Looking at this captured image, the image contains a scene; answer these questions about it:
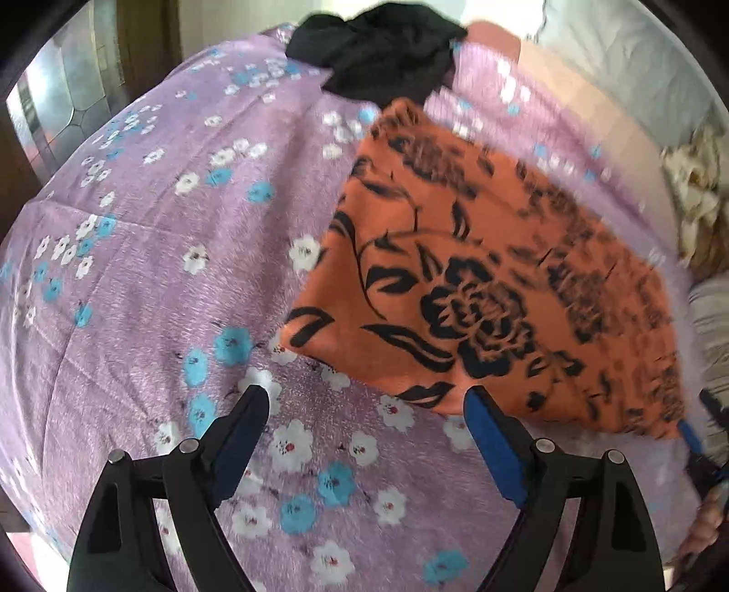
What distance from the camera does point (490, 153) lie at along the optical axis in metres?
0.271

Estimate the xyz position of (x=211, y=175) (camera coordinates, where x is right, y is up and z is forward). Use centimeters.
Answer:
(-12.2, 11.0, 18.1)

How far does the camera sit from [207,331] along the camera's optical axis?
13.5cm

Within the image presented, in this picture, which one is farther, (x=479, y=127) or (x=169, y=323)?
(x=479, y=127)

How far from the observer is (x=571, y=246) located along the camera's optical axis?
0.772 feet

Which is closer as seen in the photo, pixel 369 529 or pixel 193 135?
pixel 369 529

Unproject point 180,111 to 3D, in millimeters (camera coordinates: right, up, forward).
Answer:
(-230, 253, 225)

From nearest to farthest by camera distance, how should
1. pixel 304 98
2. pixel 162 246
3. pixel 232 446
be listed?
pixel 232 446
pixel 162 246
pixel 304 98

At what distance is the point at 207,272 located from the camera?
0.475 ft

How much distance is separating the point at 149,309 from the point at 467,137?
363mm

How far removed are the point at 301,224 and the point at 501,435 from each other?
162mm

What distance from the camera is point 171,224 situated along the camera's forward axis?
0.507 ft

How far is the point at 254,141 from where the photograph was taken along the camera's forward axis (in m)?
0.206

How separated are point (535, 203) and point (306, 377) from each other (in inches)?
11.27

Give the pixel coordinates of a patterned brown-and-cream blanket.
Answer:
[697, 191]

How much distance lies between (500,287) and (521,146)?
0.965 feet

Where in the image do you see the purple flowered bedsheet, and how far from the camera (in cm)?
(159, 237), 14.9 cm

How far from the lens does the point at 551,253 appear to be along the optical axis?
218 mm

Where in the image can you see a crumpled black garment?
(383, 50)

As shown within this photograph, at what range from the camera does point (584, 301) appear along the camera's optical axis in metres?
0.206
